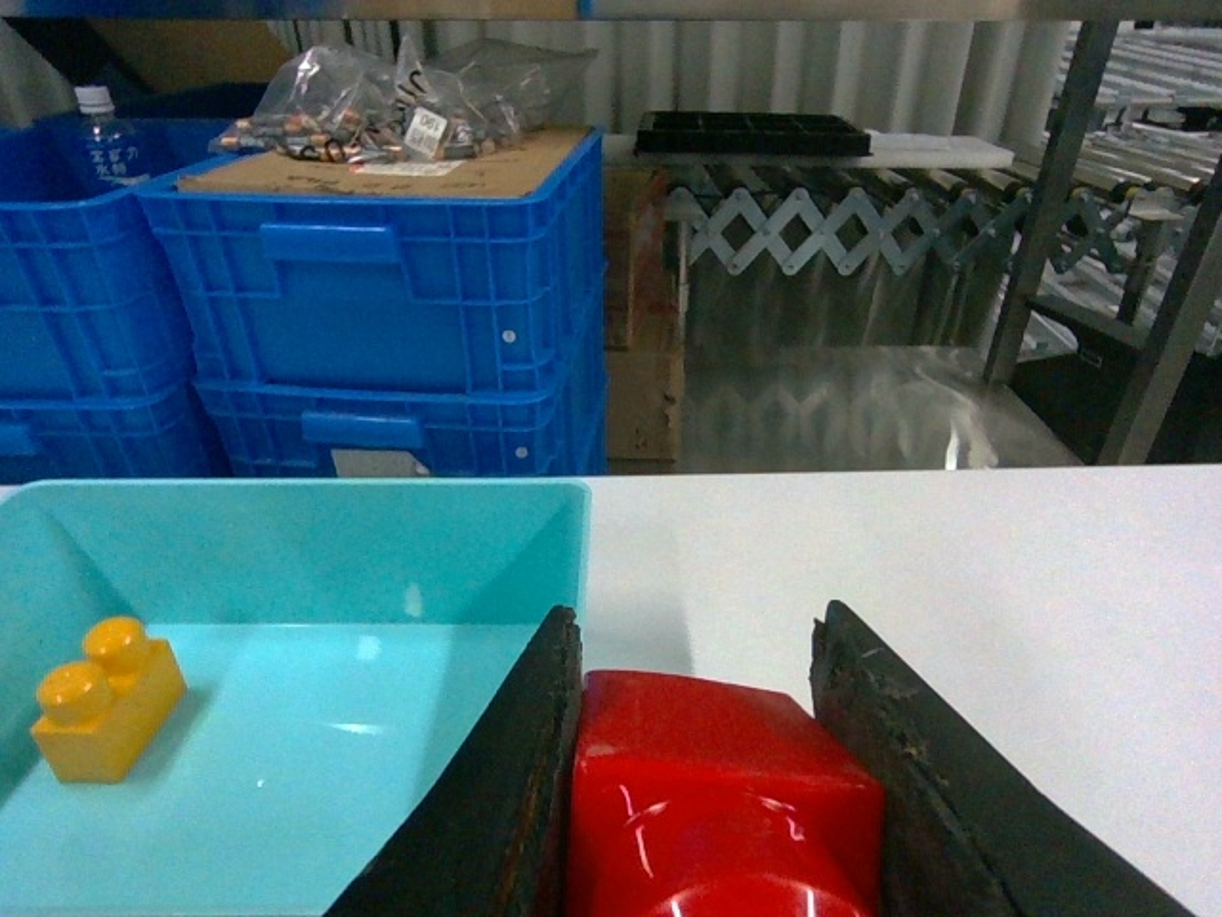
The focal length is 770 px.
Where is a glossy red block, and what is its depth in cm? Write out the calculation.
Position in the image: (718, 803)
Opposite edges: (573, 792), (880, 805)
Span in the image = sqrt((880 - 573)^2 + (805 - 792)^2) = 307 px
Real span ≈ 3.2 cm
Distance from the camera = focal length * real span / span in the image = 770 * 3.2 / 307 = 8.0 cm
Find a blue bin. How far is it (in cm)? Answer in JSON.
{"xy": [346, 621], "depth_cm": 46.7}
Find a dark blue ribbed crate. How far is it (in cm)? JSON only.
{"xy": [375, 295], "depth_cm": 60.7}
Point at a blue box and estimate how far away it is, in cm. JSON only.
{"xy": [90, 310], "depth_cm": 59.7}
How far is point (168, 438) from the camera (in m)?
0.663
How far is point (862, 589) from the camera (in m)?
0.515
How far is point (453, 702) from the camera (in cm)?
41.9
